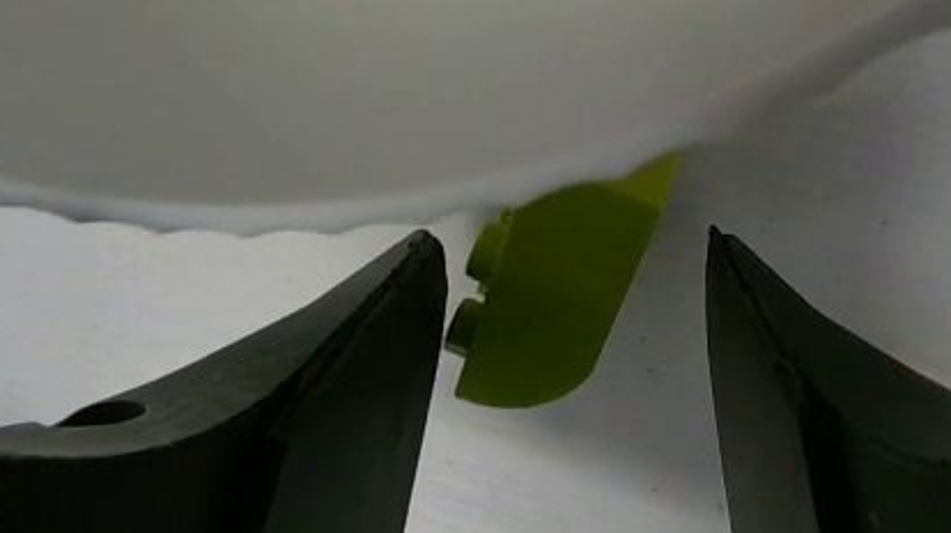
The gap between the jaw tips and the yellow-green brick at (550, 292) is about 19 mm.
